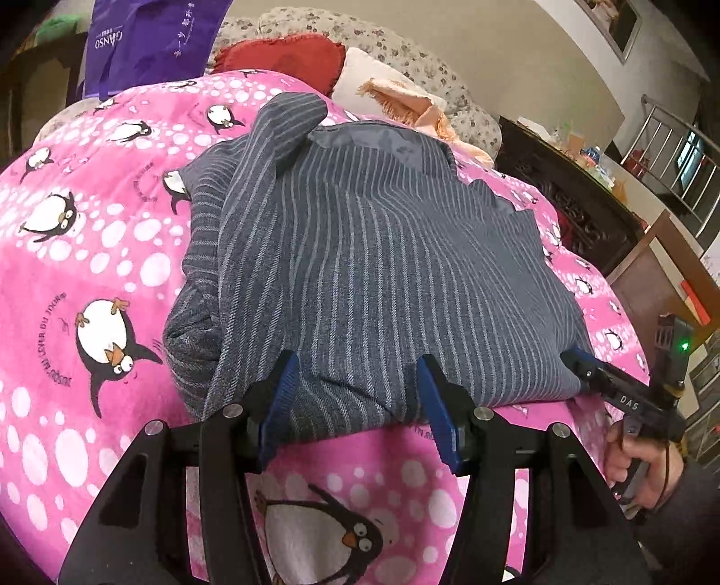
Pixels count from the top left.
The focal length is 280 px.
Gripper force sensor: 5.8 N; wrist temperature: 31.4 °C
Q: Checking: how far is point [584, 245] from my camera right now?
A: 30 inches
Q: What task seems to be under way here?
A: Someone appears to be folding or handling a piece of clothing with hand-held grippers.
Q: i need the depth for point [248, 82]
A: 11 inches
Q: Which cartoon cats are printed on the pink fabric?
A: They're penguins, not cats.
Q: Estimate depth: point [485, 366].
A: 6 inches
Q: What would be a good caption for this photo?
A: A gripper reaches toward a striped garment lying on bright, cartoon-patterned bedding.
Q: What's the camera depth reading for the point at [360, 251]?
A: 6 inches
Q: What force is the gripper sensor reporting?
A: The gripper force sensor reports 5.8 N.
